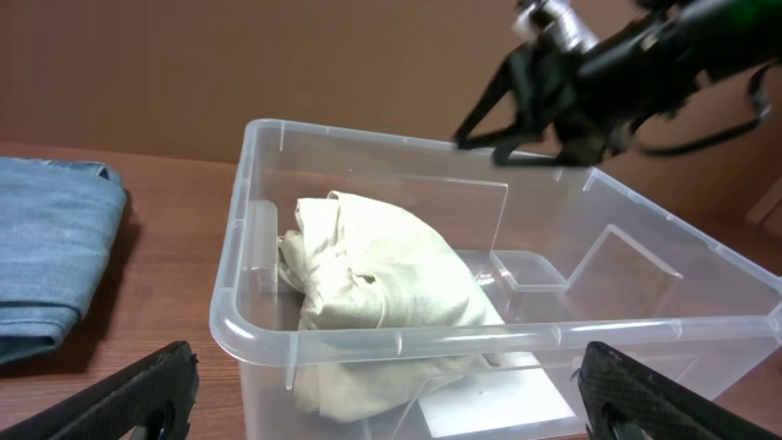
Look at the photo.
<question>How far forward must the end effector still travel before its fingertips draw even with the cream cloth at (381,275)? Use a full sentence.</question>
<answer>Ignoring sideways offset, the cream cloth at (381,275) is ahead of the fingertips along the tool axis by 6.1 inches.</answer>
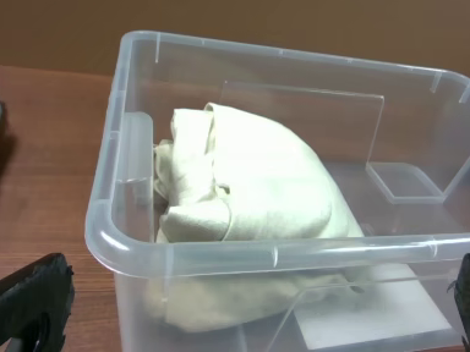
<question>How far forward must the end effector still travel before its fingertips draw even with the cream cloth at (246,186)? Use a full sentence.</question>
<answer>Ignoring sideways offset, the cream cloth at (246,186) is ahead of the fingertips along the tool axis by 6.2 inches.</answer>
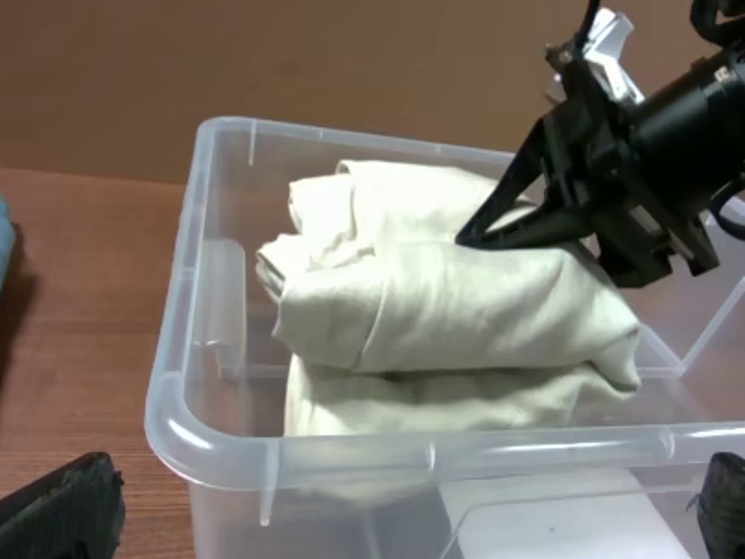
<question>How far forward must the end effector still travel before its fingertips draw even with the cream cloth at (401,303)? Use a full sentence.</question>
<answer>Ignoring sideways offset, the cream cloth at (401,303) is ahead of the fingertips along the tool axis by 5.2 inches.</answer>
